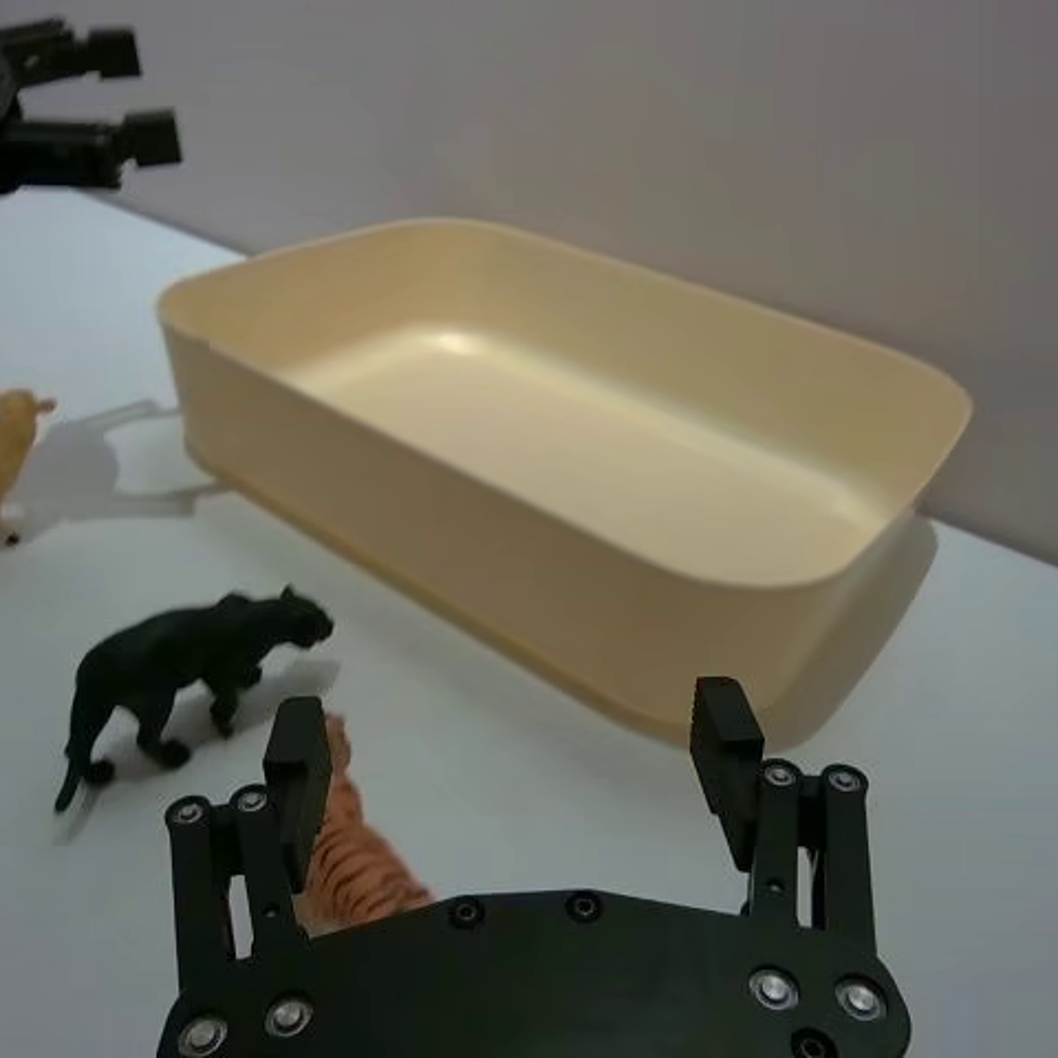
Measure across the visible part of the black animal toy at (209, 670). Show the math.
Physical span ≈ 9.1 cm
Opposite edges: (68, 736), (326, 617)
Span in the image = sqrt((326 - 68)^2 + (736 - 617)^2) = 284 px
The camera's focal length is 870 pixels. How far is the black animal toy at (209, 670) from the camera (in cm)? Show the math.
Distance = focal length * physical span / span in the image = 870 * 9.1 / 284 = 27.9 cm
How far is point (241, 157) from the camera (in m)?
0.674
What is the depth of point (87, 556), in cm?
38.9
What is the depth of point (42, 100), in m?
0.782
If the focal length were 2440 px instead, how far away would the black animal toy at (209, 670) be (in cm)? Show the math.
Distance = focal length * physical span / span in the image = 2440 * 9.1 / 284 = 78.2 cm
